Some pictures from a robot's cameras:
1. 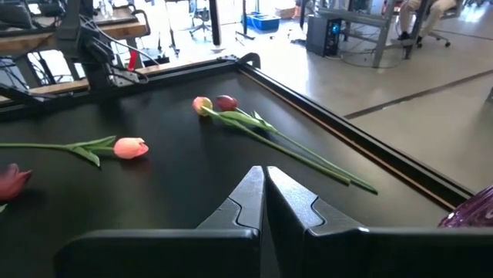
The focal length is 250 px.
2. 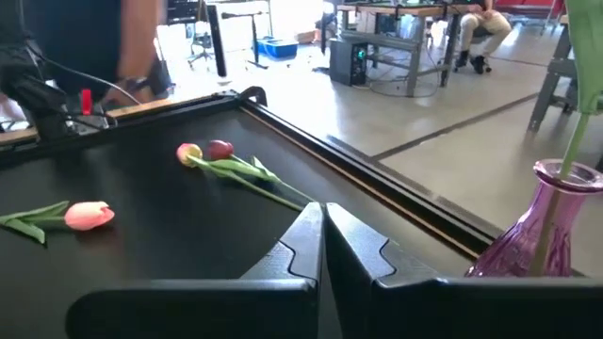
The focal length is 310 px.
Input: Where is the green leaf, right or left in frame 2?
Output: left
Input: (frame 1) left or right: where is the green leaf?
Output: left
